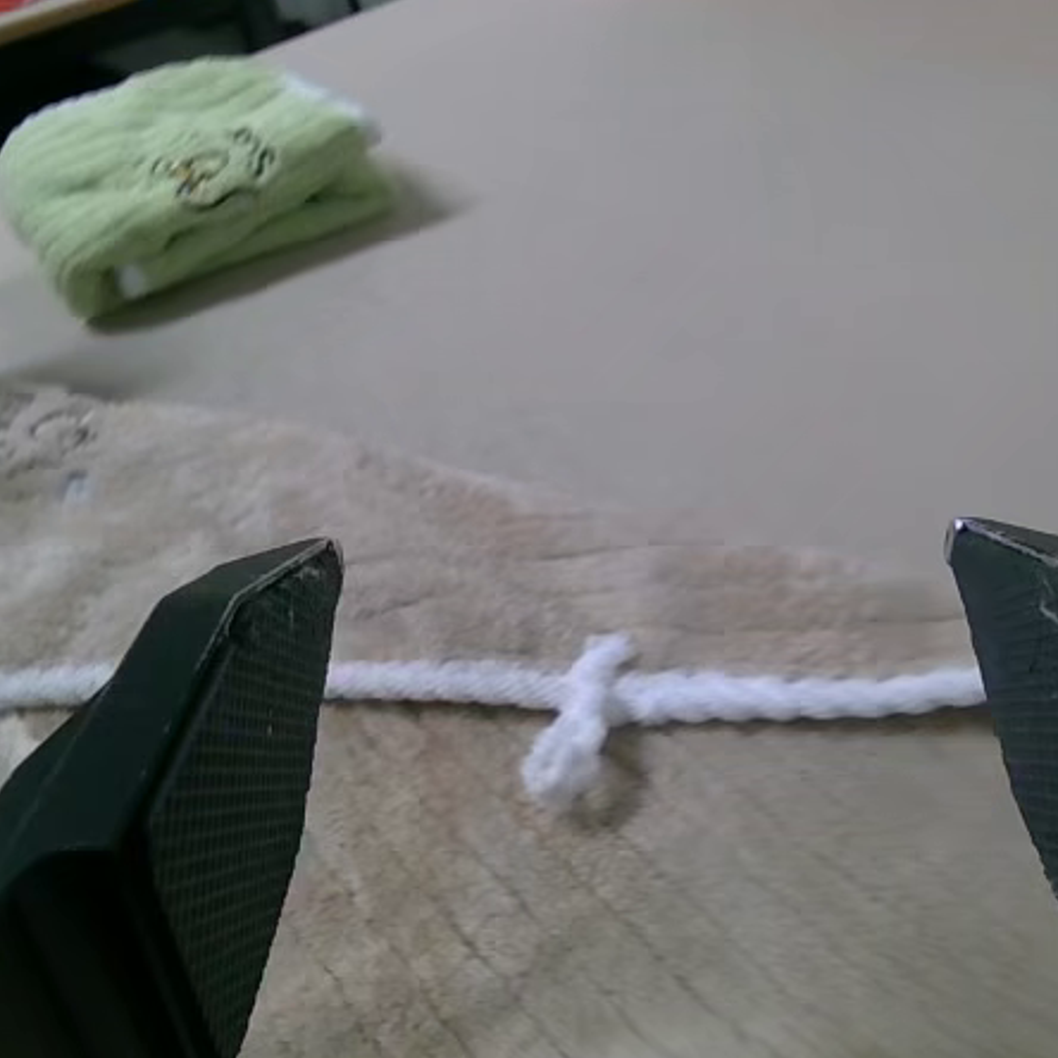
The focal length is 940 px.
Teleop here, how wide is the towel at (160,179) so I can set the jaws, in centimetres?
I'd put it at 15.7 centimetres.
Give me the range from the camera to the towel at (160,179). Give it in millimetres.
405 millimetres from the camera.
